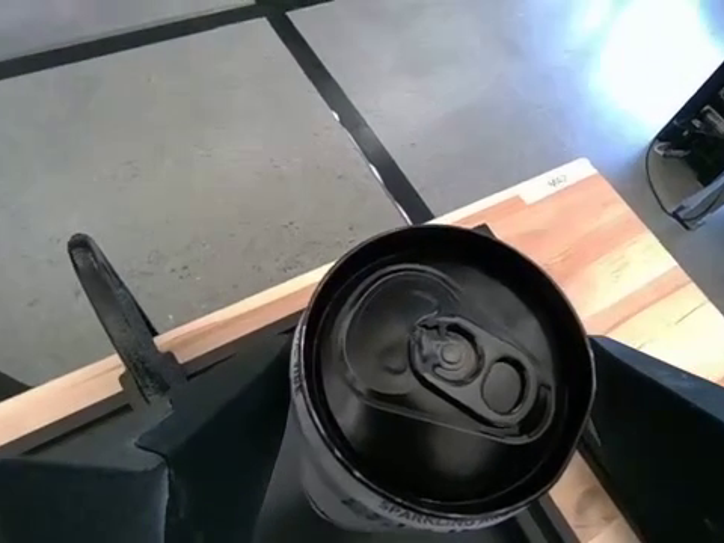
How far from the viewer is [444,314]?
9.2 cm

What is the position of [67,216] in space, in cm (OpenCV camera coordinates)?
(-69.7, -13.0, 119.0)

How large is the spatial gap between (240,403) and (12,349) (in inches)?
47.23

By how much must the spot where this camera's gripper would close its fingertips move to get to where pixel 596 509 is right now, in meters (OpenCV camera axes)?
(0.091, 0.090, 0.108)

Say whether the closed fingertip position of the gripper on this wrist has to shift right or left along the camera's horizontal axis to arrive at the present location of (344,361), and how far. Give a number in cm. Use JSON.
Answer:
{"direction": "left", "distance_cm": 2.0}

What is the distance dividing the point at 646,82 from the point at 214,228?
5.052ft

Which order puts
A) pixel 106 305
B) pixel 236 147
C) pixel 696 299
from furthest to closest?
pixel 236 147 → pixel 696 299 → pixel 106 305

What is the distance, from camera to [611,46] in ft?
5.689

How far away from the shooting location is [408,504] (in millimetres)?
77

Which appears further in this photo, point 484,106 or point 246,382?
point 484,106

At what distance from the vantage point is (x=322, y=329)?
0.090 metres

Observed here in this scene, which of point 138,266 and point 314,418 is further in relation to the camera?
point 138,266

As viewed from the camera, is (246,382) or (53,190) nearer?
(246,382)

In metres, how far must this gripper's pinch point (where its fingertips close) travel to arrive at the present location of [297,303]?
0.140

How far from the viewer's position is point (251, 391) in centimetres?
8.3

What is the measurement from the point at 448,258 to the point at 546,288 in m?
0.021

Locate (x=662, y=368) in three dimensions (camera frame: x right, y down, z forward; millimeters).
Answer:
(53, 17, 83)

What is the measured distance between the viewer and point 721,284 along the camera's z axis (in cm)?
130.5

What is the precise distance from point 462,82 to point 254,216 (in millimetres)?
817

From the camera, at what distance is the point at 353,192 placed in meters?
1.311

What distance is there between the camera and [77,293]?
1.109 m

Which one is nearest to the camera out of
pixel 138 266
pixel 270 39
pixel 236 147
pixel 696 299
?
pixel 696 299

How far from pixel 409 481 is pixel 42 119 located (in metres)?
1.544

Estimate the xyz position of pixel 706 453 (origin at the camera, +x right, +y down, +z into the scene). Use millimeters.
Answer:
(48, 25, 65)

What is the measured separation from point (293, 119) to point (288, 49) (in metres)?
0.292

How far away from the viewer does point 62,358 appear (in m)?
1.043

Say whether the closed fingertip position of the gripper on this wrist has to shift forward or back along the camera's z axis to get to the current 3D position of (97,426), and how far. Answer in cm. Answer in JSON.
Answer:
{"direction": "forward", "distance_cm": 10.1}
